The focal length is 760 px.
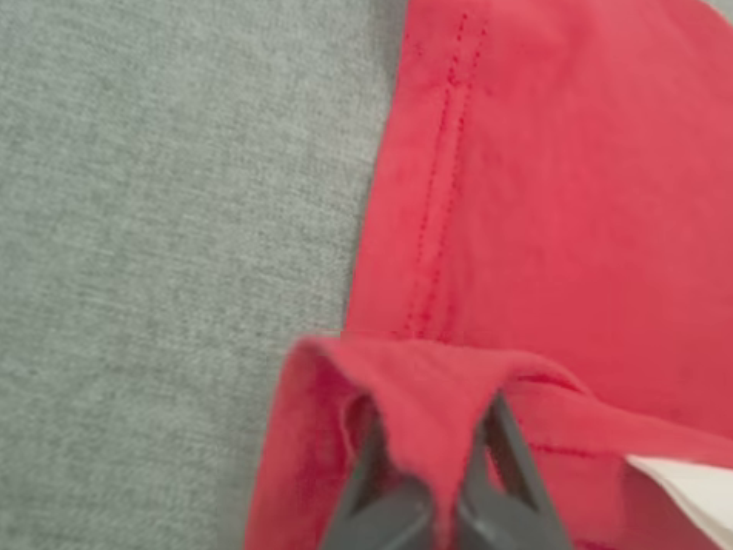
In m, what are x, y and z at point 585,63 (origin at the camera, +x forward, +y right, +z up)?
(0.191, 0.055, 0.052)

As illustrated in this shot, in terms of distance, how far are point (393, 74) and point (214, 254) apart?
0.228 ft

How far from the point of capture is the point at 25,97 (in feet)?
0.477

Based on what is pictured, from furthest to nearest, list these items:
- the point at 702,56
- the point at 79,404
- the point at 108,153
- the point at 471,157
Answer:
the point at 702,56 > the point at 471,157 > the point at 108,153 > the point at 79,404

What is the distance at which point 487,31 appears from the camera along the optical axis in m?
0.183

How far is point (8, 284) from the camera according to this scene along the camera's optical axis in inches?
4.98

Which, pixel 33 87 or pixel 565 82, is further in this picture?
pixel 565 82

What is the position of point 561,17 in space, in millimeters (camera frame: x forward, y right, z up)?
(194, 49, 64)

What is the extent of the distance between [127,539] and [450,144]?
106 mm

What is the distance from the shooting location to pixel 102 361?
125 mm

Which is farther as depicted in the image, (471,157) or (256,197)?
(471,157)

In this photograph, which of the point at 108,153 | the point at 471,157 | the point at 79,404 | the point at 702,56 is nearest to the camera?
the point at 79,404

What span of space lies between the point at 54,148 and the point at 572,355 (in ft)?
0.349

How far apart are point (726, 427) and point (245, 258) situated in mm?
111

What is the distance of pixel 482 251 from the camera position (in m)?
0.160

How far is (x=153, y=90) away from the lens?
0.156 metres

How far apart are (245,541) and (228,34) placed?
109 mm

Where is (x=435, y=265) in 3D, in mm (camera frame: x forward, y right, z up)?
(155, 14, 2)

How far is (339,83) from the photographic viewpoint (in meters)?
0.175

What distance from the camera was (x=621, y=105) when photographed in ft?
0.626

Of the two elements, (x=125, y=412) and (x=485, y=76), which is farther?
(x=485, y=76)

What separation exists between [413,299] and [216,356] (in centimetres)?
4.0

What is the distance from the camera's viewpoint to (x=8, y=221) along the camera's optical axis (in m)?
0.132
